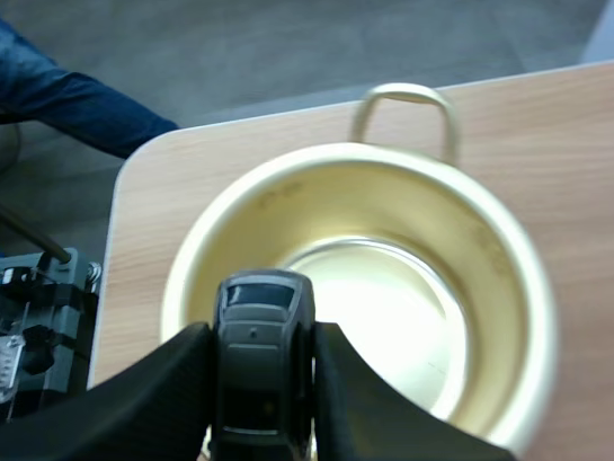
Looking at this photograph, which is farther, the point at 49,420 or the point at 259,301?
the point at 259,301

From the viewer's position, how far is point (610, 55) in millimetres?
422

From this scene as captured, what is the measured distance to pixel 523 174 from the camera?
0.285 meters

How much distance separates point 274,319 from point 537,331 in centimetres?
12.3

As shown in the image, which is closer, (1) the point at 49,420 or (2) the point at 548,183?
(1) the point at 49,420

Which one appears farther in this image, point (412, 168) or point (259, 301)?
point (412, 168)

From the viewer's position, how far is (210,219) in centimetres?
22.0

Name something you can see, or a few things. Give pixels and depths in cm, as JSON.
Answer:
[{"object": "dark car", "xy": [263, 366], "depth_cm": 10.3}]

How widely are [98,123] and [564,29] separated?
58.98 inches

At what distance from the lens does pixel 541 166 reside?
0.938 feet

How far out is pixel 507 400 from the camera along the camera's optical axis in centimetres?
17.0

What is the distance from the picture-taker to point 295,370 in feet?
0.347

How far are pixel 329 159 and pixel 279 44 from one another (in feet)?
4.870

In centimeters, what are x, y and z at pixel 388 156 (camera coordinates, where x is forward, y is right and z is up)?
(22.0, 4.1, 3.8)

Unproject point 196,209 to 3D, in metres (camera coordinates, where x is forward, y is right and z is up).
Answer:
(0.310, -0.078, 0.015)

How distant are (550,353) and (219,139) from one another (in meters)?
0.264

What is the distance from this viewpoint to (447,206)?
21.7cm

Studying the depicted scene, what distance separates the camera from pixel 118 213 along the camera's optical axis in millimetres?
318
